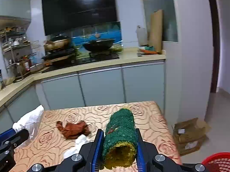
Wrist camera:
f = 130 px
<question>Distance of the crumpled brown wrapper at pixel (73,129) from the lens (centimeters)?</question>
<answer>37.8 centimeters</answer>
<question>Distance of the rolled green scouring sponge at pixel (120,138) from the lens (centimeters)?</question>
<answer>9.4 centimeters</answer>
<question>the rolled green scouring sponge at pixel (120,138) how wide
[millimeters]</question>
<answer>26 millimeters</answer>
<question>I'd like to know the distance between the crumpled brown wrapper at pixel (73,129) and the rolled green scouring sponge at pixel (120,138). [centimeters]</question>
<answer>32.1 centimeters</answer>
